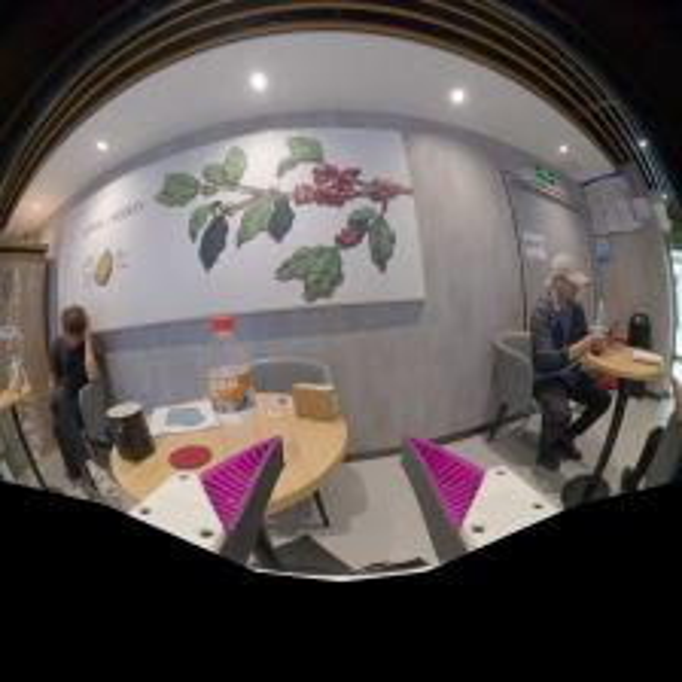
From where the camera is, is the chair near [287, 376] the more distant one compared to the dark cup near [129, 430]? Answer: yes
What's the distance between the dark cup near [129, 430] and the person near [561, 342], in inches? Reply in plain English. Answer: The dark cup near [129, 430] and the person near [561, 342] are 77.2 in apart.
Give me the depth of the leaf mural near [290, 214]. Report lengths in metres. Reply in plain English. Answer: The camera is separated from the leaf mural near [290, 214] by 1.390 m.
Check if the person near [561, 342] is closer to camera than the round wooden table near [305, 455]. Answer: no
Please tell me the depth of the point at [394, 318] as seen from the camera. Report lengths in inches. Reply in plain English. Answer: The distance between the lens and the point at [394, 318] is 62.7 in.
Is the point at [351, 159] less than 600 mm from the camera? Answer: no
